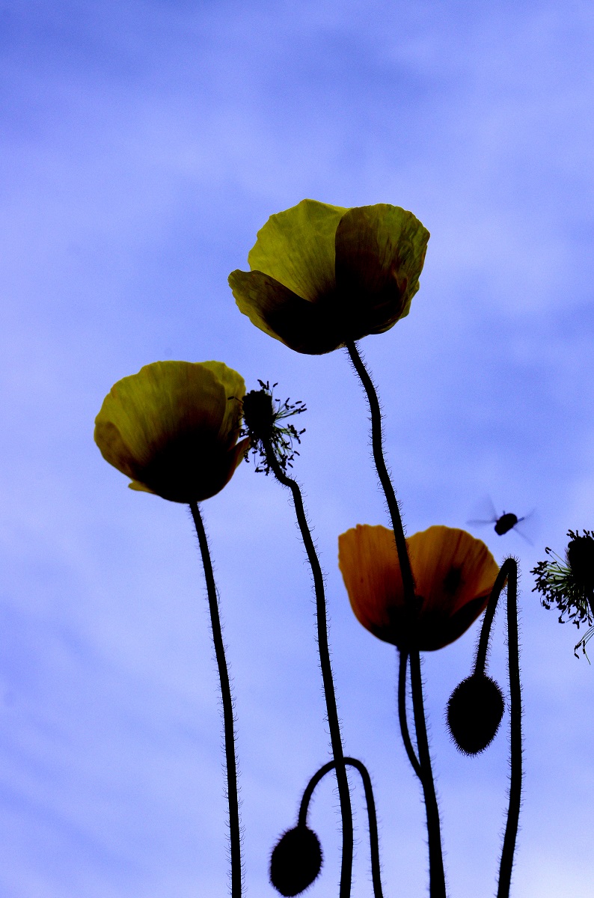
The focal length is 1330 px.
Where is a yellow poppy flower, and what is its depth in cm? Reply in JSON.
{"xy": [331, 273], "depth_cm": 37.2}
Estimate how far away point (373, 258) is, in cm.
36.6
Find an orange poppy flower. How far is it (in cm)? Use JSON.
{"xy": [435, 580], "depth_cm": 40.2}
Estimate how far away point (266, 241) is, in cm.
37.6
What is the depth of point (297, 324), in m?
0.377
